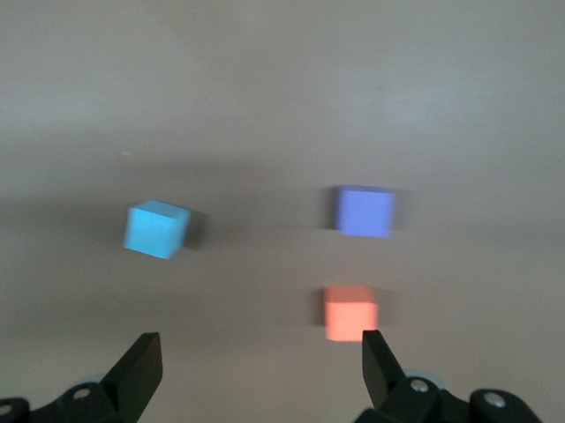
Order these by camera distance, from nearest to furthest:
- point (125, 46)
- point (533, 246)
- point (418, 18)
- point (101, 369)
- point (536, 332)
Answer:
point (418, 18) → point (125, 46) → point (533, 246) → point (536, 332) → point (101, 369)

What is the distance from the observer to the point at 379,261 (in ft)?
1.736

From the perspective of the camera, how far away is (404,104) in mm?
471

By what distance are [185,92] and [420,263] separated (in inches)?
17.07

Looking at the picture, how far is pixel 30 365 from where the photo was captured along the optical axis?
0.614m

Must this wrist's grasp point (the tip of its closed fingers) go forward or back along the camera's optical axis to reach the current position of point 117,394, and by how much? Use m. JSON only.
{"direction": "back", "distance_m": 0.051}

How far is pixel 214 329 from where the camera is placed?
57.5 centimetres

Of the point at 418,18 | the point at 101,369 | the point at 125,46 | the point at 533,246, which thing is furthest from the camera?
the point at 101,369

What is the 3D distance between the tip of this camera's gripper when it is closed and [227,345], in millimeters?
457

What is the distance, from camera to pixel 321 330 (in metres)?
0.564

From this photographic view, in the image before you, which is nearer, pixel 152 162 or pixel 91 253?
pixel 152 162

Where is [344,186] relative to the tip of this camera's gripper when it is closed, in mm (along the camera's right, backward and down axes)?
(99, -339, -99)

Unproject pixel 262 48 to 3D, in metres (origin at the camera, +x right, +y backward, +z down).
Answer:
(-0.030, -0.464, -0.226)

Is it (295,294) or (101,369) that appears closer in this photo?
(295,294)

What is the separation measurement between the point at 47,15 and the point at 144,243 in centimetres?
34.5

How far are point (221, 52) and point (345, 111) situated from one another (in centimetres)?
19.1

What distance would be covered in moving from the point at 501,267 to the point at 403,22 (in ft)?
1.266

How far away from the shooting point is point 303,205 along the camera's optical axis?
51.4 cm

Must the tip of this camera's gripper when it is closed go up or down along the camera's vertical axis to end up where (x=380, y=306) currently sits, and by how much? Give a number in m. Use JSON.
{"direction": "down", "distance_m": 0.091}

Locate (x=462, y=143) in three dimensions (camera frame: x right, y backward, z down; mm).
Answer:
(250, -479, -99)

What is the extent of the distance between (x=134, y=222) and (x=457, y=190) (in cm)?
46.4

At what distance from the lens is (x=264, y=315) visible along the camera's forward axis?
1.846 feet

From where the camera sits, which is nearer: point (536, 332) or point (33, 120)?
point (33, 120)

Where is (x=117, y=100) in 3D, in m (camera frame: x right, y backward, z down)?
(-0.243, -0.493, -0.163)

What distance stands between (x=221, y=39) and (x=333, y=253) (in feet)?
1.142

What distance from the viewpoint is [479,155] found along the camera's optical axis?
482mm

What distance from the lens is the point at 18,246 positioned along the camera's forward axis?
0.556 meters
